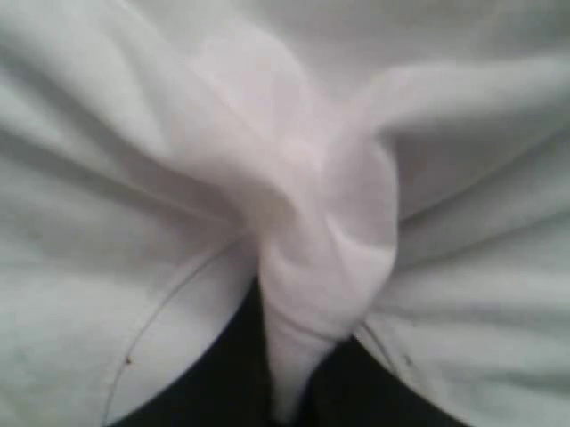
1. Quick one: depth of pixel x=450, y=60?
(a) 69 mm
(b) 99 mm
(b) 99 mm
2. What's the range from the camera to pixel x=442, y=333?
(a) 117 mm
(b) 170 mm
(a) 117 mm
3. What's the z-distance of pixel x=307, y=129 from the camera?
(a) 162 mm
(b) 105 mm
(b) 105 mm
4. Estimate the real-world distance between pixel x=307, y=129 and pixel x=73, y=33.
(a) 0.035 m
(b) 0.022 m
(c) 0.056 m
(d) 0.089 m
(c) 0.056 m
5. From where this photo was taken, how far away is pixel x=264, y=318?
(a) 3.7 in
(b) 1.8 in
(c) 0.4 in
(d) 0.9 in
(a) 3.7 in
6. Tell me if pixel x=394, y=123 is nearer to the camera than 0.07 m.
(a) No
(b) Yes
(a) No
